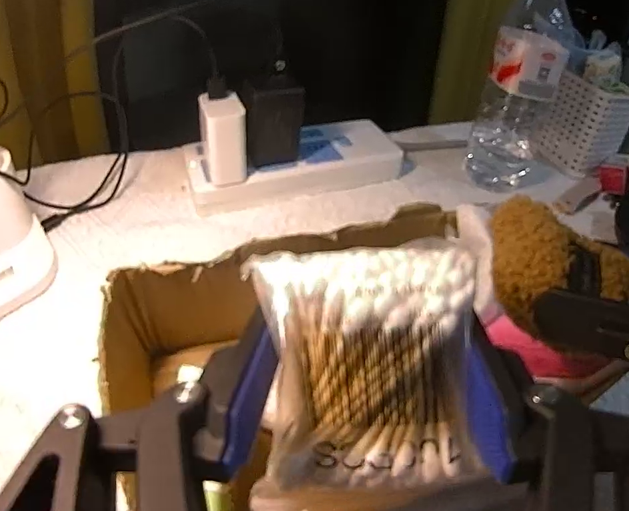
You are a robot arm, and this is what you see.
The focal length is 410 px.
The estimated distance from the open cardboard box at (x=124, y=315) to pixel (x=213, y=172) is 14.6 cm.
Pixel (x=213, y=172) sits 29.3 cm from the camera.
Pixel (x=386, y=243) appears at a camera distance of 22.1 cm.
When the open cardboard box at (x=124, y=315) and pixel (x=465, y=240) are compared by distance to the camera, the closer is the open cardboard box at (x=124, y=315).
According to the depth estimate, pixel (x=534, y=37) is 26.2 cm from the camera.
